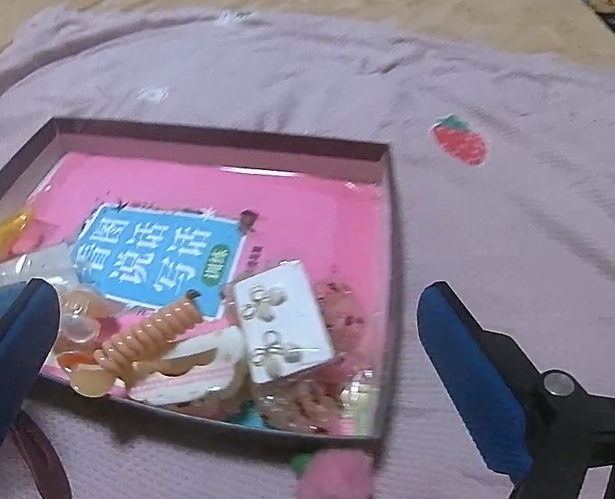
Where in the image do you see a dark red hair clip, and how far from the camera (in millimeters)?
(44, 465), 195 millimeters

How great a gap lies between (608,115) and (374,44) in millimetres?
312

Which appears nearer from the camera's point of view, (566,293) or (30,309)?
(30,309)

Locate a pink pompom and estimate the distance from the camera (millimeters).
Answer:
[335, 488], 184 millimeters

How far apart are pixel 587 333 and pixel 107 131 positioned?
1.349ft

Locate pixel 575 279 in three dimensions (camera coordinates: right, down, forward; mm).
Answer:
(194, 30, 292)

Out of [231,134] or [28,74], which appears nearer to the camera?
[231,134]

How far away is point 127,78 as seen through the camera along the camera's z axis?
17.97 inches

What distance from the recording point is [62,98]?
1.399 feet

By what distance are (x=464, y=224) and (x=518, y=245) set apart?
0.148 ft

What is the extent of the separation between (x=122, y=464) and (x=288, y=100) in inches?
14.07

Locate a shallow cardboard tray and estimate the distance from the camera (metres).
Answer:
[219, 141], 0.358 metres

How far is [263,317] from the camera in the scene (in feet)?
0.766

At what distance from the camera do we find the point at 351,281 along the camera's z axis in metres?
0.301

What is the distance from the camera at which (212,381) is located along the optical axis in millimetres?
213

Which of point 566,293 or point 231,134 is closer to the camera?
point 566,293

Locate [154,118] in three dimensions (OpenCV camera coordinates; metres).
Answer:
(-0.145, -0.123, 0.406)

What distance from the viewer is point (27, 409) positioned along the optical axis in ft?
0.722

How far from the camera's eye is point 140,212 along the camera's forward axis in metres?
0.335

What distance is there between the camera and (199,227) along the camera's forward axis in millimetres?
322

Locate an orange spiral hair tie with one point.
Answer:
[148,335]
